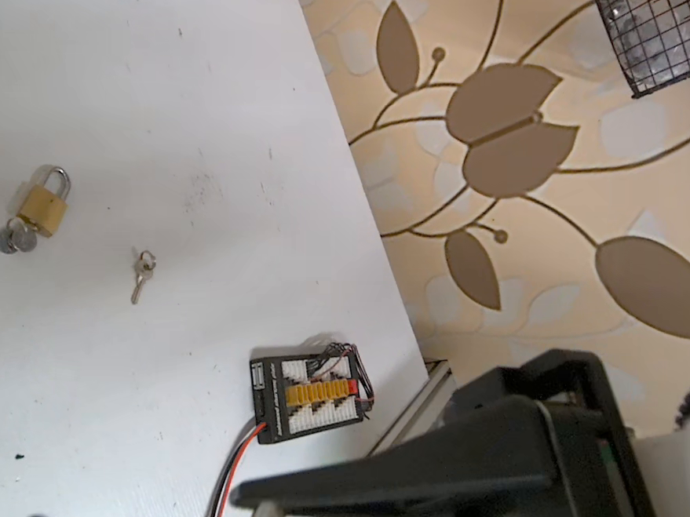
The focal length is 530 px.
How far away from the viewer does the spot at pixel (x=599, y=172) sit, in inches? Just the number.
25.1
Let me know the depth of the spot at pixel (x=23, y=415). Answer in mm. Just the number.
293
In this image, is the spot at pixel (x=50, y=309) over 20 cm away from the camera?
yes
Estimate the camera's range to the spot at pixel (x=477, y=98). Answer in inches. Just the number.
26.7
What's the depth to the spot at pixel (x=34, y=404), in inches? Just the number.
11.7
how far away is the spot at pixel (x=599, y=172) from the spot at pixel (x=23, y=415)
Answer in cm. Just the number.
61.4
